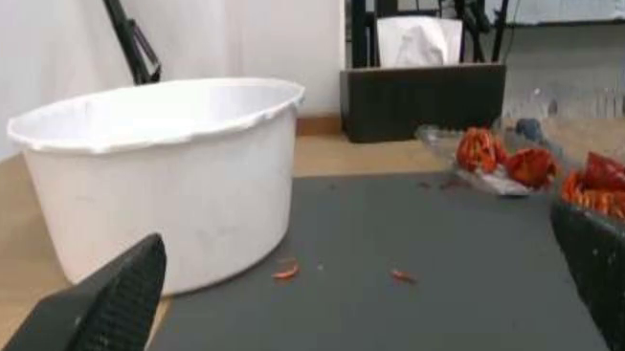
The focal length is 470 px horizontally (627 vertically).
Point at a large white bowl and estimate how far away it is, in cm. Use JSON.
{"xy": [164, 168], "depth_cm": 29.2}
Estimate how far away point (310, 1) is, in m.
0.69
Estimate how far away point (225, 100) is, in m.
0.49
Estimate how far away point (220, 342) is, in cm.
28.4
